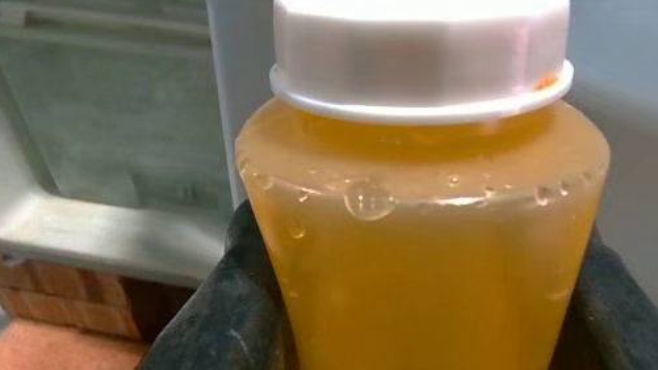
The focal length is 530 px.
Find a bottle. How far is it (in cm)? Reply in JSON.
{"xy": [424, 269], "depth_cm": 5.8}
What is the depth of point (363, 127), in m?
0.06
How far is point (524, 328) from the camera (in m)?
0.06
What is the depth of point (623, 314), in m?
0.06
